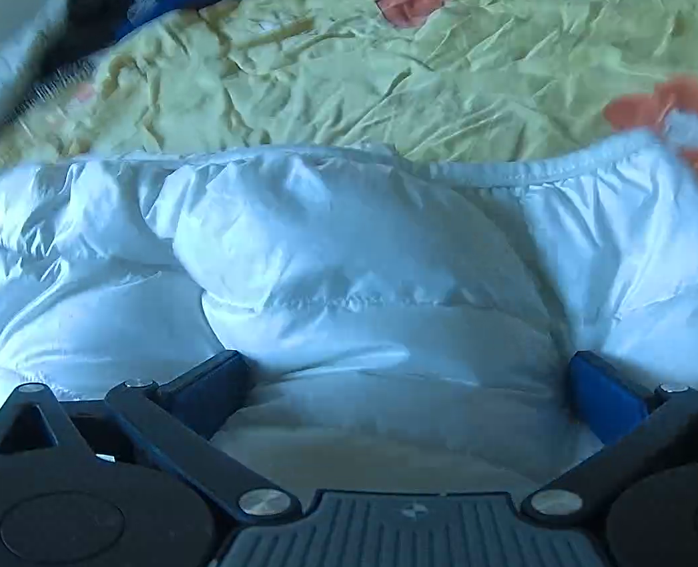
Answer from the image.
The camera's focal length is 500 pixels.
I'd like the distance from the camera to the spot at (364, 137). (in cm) 27.4
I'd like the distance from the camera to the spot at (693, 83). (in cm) 22.5
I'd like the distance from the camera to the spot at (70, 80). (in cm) 71.1
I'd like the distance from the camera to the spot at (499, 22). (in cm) 34.0
